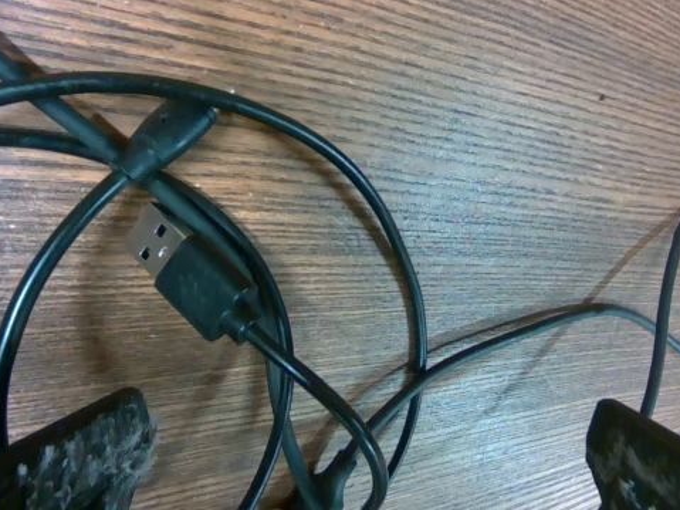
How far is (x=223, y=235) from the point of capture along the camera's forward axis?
0.354 ft

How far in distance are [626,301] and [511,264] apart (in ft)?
0.252

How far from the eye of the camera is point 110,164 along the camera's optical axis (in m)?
0.097

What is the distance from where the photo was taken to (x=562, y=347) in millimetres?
181

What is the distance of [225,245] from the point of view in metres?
0.107

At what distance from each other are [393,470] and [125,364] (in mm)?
94

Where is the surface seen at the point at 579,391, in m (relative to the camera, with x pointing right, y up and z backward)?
(0.106, -0.060, -0.195)

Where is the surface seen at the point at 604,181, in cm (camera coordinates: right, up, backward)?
(9.8, 2.7, -16.3)

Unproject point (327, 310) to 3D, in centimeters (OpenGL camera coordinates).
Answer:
(-0.3, -1.6, -13.0)

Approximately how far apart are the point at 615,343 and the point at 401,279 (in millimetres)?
124

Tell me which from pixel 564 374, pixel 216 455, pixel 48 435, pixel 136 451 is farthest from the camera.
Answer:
pixel 564 374

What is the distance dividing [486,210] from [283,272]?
0.223 ft

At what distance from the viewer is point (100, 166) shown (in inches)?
3.88

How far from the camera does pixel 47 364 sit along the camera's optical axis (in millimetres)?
105

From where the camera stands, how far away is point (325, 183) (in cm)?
12.0

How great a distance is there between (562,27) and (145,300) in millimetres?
142

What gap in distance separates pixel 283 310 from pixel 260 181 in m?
0.033

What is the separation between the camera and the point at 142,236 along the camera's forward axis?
0.102 m

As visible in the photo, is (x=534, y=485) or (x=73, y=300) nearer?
(x=73, y=300)

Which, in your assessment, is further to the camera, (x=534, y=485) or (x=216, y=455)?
(x=534, y=485)

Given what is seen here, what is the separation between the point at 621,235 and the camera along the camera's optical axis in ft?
0.580

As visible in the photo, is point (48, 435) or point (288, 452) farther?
point (288, 452)

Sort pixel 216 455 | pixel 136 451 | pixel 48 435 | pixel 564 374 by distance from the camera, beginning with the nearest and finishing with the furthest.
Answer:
pixel 48 435 → pixel 136 451 → pixel 216 455 → pixel 564 374
